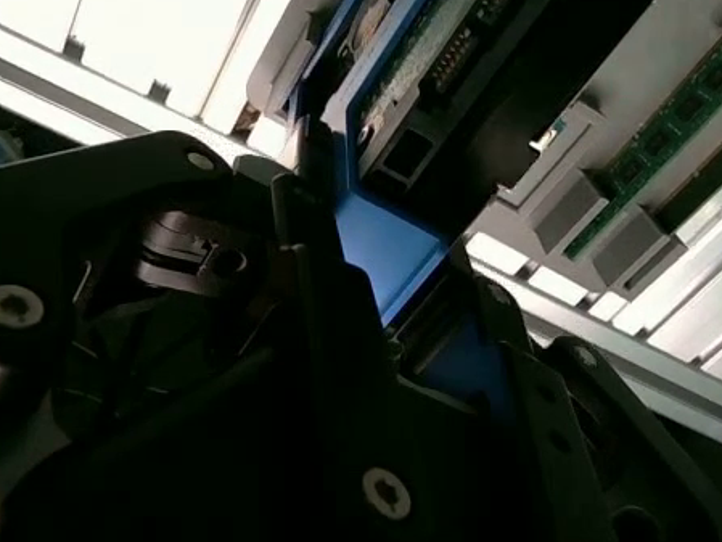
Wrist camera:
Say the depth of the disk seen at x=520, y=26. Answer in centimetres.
10.6cm.
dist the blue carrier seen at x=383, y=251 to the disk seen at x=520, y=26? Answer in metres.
0.046m.
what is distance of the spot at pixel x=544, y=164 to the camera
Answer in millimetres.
277mm.
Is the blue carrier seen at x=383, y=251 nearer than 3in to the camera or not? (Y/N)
N.
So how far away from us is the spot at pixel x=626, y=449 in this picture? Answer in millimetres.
110mm.
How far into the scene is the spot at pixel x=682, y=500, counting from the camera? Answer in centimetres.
10.2cm.
